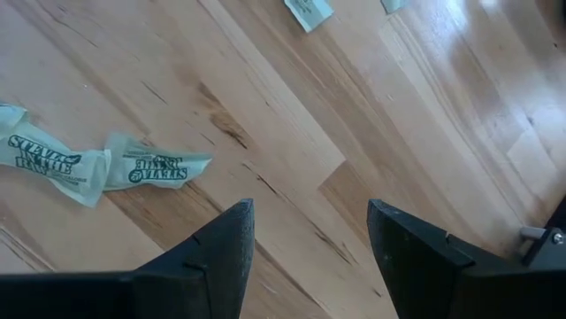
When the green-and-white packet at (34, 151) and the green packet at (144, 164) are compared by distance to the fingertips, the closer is the green packet.
